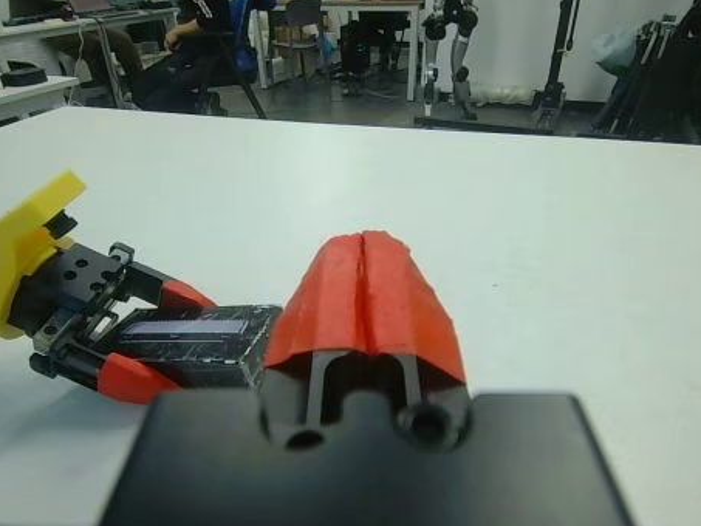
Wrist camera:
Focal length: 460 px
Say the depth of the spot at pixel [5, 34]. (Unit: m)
2.296 meters
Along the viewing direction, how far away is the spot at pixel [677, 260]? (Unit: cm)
37.9 centimeters
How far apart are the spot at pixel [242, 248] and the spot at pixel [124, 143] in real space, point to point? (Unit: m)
0.385 meters
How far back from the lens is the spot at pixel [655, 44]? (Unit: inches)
75.8 inches
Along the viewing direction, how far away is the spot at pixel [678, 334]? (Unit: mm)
306 millimeters
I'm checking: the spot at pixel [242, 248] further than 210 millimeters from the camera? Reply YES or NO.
YES
